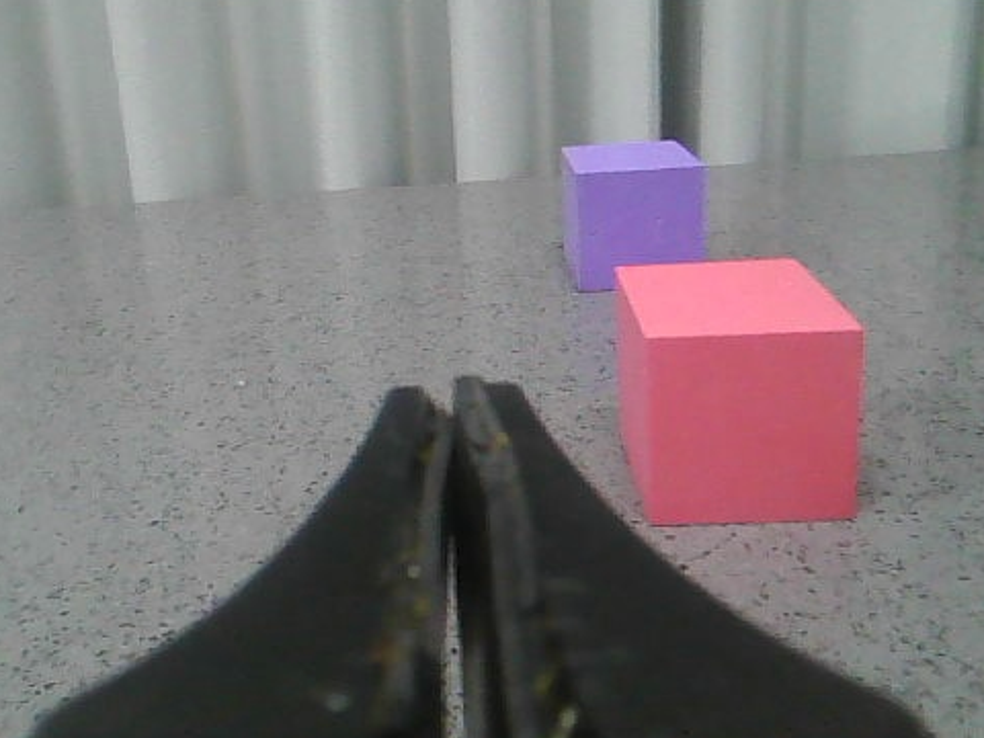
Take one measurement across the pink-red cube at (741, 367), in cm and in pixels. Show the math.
Actual span ≈ 8.2 cm
Endpoints: (738, 260), (746, 522)
Span in the image = √((746 − 738)² + (522 − 260)²) = 262 px
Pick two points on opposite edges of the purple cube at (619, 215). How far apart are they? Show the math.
Actual span ≈ 6.5 cm
Endpoints: (566, 218), (704, 211)
Span in the image = √((704 − 566)² + (218 − 211)²) = 138 px
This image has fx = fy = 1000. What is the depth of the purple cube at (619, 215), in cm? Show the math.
Distance = focal length × actual span / span in the image = 1000 × 6.5 / 138 = 47.1 cm
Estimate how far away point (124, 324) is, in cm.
48.5
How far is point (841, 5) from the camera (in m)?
0.71
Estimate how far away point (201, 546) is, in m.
0.30
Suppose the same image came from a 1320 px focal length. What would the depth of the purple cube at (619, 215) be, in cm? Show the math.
Distance = focal length × actual span / span in the image = 1320 × 6.5 / 138 = 62.2 cm
